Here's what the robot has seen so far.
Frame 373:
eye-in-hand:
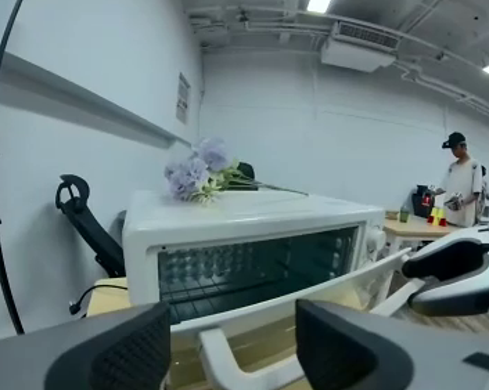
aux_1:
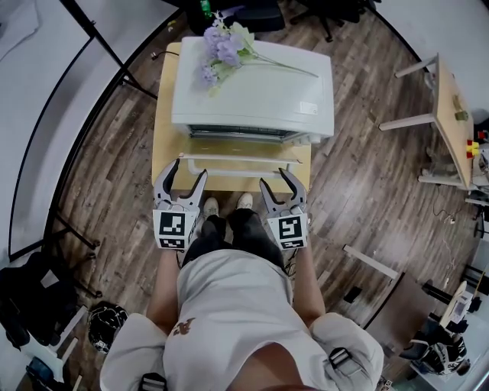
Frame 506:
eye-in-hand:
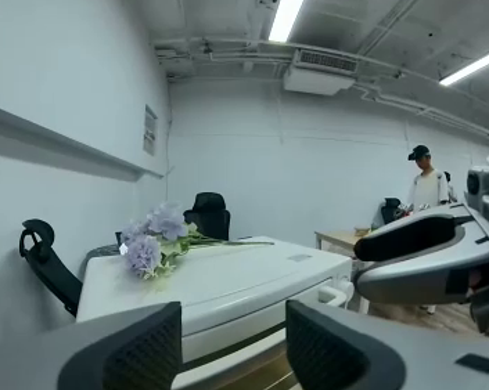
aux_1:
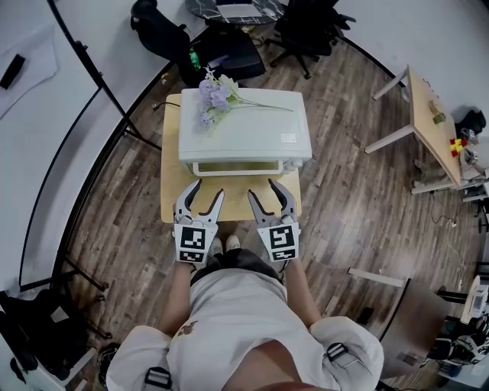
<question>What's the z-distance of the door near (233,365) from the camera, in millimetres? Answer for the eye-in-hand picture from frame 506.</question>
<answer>159</answer>
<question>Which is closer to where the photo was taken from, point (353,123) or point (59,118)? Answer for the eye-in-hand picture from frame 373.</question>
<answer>point (59,118)</answer>
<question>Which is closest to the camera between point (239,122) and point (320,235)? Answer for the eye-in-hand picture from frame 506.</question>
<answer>point (320,235)</answer>
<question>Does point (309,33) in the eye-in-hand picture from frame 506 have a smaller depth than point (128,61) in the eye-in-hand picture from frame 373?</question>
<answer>no</answer>
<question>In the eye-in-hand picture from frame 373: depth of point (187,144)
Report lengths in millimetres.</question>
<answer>2826</answer>
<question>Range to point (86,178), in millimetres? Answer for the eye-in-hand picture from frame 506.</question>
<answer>1360</answer>
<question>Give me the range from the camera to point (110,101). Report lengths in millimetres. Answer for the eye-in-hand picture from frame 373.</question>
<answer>1105</answer>
